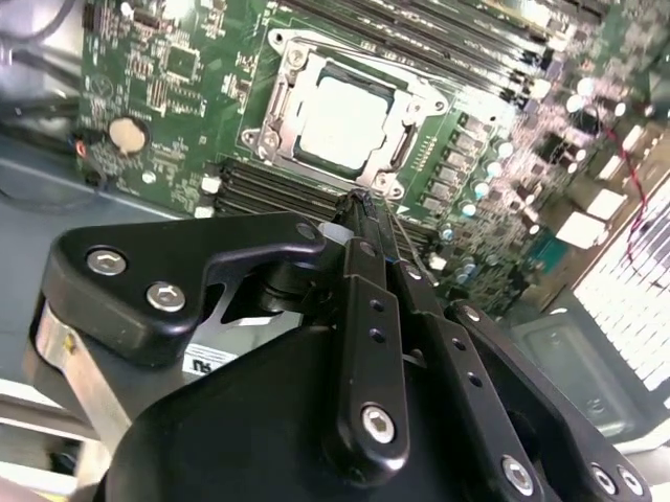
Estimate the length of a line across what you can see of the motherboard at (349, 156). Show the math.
Physical size ≈ 32.2 cm
Edges: (92, 156), (642, 156)
Apparent size = 642 - 92 = 550 px
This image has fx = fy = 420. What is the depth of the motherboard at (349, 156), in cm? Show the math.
Depth = focal length * physical size / apparent size = 420 * 32.2 / 550 = 24.6 cm
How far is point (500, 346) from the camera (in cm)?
11.3
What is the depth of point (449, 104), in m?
0.233
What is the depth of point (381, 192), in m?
0.258
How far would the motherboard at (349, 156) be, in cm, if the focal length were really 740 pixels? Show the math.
Depth = focal length * physical size / apparent size = 740 * 32.2 / 550 = 43.3 cm
